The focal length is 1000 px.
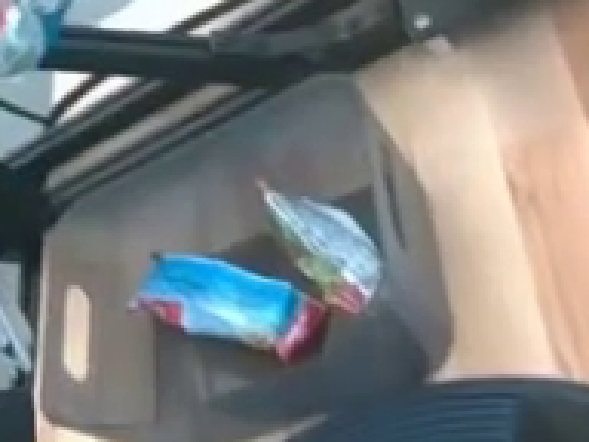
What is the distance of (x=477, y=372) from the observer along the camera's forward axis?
46.2 centimetres

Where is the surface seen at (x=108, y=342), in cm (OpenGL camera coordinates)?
(-10.6, -6.8, -55.2)

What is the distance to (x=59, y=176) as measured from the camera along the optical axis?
27.32 inches

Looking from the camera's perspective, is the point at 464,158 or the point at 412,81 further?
the point at 412,81

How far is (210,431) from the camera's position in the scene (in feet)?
1.64

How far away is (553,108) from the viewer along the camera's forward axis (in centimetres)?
51.2

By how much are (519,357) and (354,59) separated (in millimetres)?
221

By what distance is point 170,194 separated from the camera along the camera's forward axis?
58.2 cm

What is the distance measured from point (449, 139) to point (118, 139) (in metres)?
0.25

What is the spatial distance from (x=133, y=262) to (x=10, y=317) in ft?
0.36

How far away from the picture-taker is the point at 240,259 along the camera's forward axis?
57.1 centimetres

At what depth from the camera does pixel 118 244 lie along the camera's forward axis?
1.943ft

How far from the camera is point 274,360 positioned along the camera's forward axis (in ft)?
1.69

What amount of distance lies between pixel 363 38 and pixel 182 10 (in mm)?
191

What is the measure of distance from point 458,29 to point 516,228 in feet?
0.42

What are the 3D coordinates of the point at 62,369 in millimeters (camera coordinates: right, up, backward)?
(-123, -78, -512)

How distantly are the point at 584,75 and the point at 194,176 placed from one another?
0.704ft

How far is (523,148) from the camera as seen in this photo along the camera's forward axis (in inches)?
20.04

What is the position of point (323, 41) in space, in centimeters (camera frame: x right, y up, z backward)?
(1.5, 10.4, -59.2)
